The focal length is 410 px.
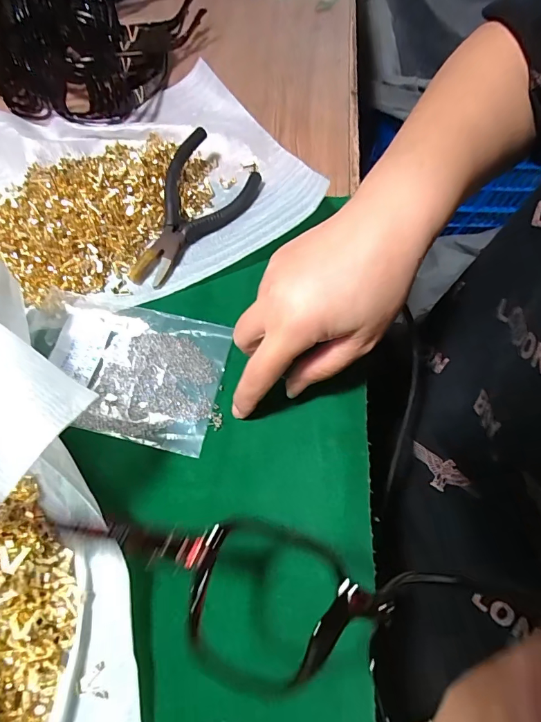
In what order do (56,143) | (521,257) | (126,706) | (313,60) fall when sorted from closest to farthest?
(126,706) → (521,257) → (56,143) → (313,60)

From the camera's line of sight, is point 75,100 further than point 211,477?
Yes

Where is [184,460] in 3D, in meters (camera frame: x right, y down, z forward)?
(-0.055, 0.062, 0.255)

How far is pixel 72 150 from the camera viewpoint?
0.371 meters

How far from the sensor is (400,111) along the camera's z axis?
0.695m

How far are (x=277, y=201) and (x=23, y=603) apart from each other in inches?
12.47

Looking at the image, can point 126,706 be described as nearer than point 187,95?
Yes

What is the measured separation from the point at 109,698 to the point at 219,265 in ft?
0.873

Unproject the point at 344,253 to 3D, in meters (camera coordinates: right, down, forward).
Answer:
(0.037, -0.055, 0.210)

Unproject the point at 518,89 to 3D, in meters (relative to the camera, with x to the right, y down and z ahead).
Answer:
(0.148, -0.163, 0.248)

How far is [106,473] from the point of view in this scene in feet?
0.811

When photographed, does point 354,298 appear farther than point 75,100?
No

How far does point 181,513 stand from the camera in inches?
9.56

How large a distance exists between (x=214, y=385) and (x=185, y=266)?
4.19 inches

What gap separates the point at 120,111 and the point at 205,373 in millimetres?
289

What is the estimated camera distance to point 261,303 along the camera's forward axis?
234mm

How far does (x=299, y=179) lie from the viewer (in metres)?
0.337

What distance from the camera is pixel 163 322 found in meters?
0.290

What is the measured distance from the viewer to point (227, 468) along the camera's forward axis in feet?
0.838

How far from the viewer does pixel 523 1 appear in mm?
253

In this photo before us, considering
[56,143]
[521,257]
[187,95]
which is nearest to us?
[521,257]

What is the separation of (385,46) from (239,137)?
20.88 inches

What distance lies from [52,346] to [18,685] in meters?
0.180
